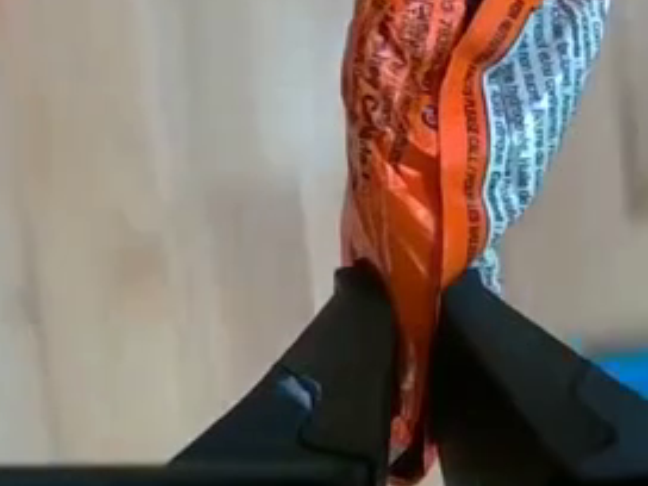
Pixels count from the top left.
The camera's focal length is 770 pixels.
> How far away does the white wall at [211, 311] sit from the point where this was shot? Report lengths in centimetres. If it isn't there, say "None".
None
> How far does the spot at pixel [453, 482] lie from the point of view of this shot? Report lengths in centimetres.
9.1
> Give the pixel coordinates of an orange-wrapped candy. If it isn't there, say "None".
[460, 86]
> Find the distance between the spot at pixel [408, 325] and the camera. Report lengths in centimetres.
9.3
